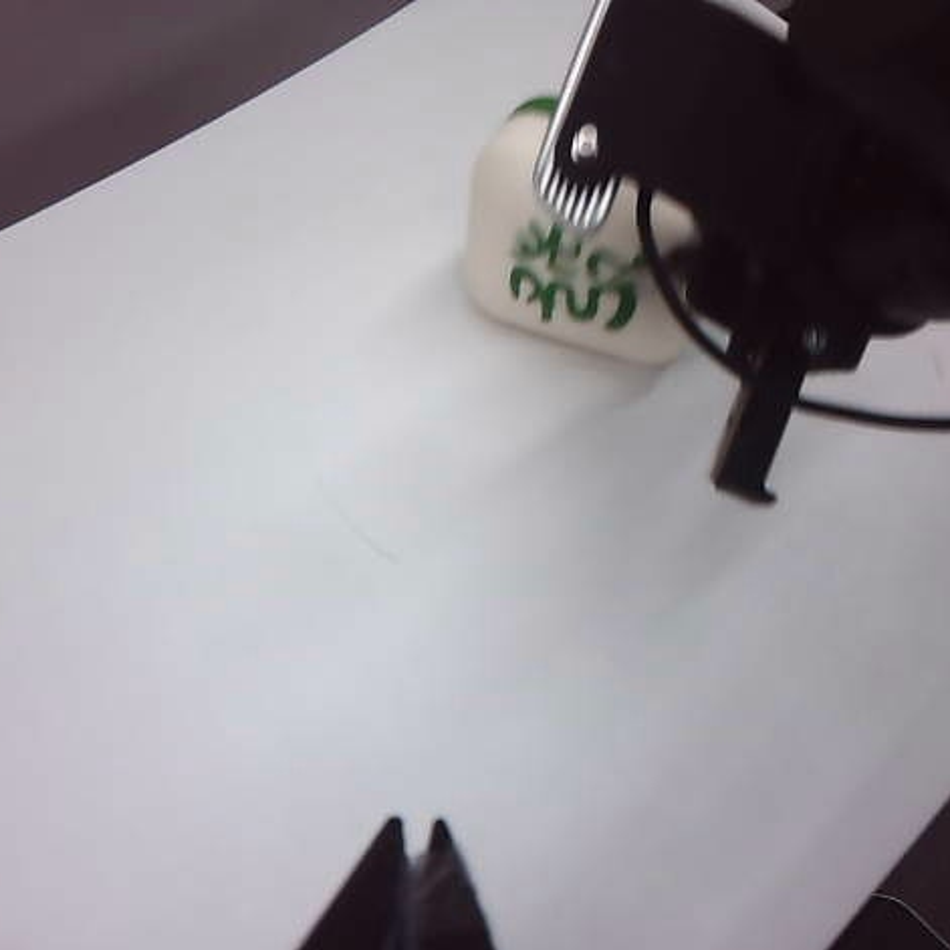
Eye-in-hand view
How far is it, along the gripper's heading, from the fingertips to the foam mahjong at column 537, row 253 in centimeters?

28.3 centimetres more.

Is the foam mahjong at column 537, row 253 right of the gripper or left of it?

That's right.

